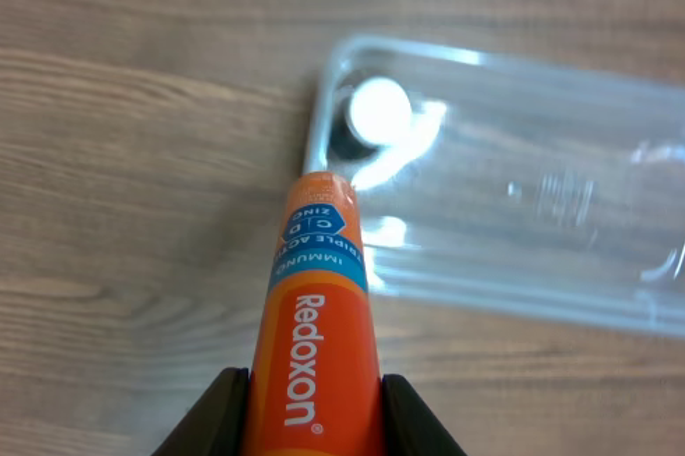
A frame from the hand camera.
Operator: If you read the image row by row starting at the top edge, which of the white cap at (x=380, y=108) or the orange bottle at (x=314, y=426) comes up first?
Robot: the white cap
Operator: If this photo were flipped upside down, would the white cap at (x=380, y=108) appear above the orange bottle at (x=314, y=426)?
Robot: no
